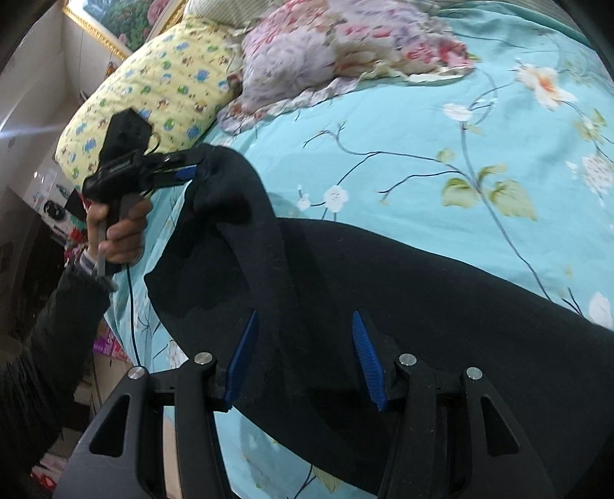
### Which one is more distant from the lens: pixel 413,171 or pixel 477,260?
Pixel 413,171.

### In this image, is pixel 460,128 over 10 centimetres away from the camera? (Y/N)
Y.

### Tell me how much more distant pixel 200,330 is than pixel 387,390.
15.1 centimetres.

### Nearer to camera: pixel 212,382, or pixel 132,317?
Pixel 212,382.

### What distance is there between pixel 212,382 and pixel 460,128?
26.8 centimetres.

